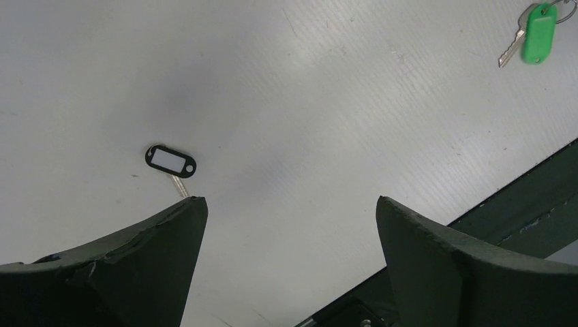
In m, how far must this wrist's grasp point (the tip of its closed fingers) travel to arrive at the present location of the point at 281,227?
0.183

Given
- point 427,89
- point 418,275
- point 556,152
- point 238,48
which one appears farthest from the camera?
point 556,152

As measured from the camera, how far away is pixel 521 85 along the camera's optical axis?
0.271 meters

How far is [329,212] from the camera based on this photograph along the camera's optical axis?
1.047 feet

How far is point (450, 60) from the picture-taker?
0.851ft

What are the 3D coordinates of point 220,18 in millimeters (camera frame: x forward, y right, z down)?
(239, -59, -120)

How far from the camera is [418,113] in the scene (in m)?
0.278

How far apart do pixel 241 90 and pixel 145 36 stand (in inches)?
3.48

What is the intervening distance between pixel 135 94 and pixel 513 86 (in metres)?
0.344

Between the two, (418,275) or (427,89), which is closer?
(418,275)

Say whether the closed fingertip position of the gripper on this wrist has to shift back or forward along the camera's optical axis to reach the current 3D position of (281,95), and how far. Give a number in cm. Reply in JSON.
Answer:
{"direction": "forward", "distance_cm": 11.7}

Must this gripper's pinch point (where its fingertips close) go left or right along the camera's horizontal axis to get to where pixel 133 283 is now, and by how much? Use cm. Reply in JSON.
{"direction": "left", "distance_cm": 4.3}

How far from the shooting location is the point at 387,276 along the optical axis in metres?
0.363

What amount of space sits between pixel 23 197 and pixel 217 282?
220 millimetres

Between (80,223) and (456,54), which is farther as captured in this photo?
(80,223)

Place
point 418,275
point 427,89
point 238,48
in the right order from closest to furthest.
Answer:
point 418,275 < point 238,48 < point 427,89

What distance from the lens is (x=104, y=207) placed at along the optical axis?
0.305 meters

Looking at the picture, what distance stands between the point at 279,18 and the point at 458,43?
15.5 cm

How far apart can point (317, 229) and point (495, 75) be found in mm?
227

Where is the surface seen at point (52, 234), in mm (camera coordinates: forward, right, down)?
(316, -260, 73)

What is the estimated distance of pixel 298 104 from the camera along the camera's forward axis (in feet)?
0.886

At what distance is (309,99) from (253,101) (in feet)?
0.165

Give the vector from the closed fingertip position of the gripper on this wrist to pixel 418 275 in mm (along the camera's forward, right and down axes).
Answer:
(-51, 44, 18)

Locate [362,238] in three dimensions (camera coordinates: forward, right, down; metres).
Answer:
(0.335, 0.079, 0.081)

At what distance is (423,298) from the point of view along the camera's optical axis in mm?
95

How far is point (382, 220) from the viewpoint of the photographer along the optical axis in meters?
0.138
